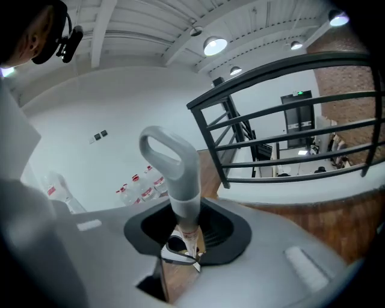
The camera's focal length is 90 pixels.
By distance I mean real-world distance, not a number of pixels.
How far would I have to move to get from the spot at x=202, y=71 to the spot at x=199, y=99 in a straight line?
About 464 cm.
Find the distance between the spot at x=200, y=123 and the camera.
I'd say 67 cm.
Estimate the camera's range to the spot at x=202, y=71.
Maybe 357 cm.
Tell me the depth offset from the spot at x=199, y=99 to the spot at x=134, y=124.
By about 90 cm.
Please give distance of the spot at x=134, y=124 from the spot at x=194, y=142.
Approximately 163 cm.
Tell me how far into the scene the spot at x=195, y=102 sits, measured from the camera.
Roughly 59 cm from the viewpoint.
